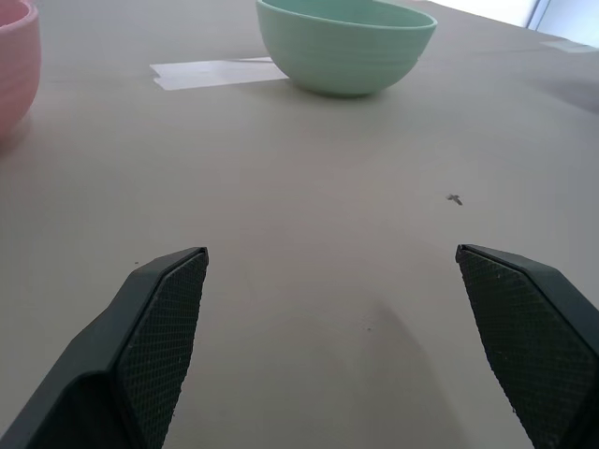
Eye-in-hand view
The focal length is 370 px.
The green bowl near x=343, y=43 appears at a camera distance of 9.8 inches.
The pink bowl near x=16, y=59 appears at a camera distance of 6.9 inches.
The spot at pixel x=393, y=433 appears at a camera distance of 3.9 inches.
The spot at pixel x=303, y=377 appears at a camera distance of 4.3 inches.
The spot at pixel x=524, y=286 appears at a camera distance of 2.9 inches.
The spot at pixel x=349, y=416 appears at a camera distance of 4.1 inches.
